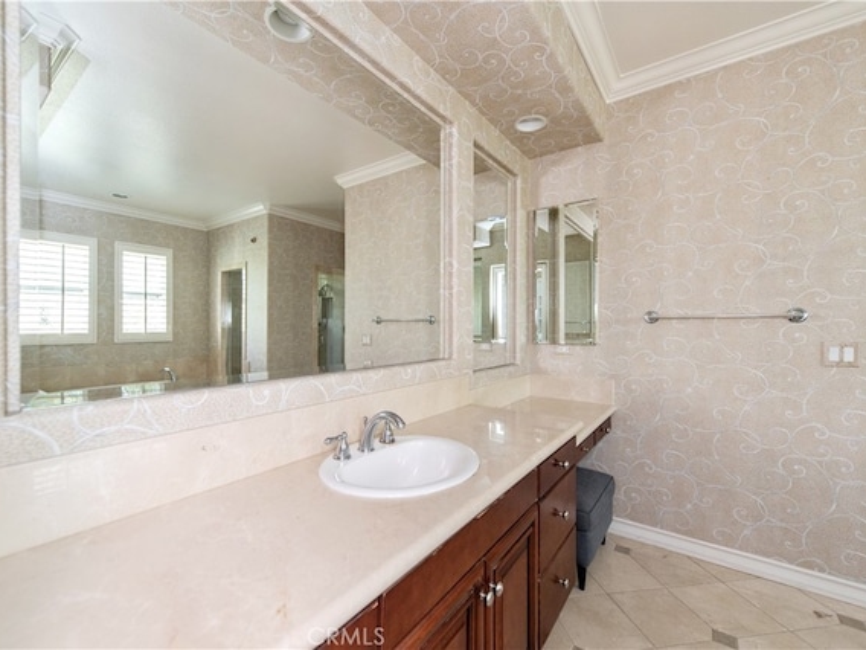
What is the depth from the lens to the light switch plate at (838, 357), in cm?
163.8
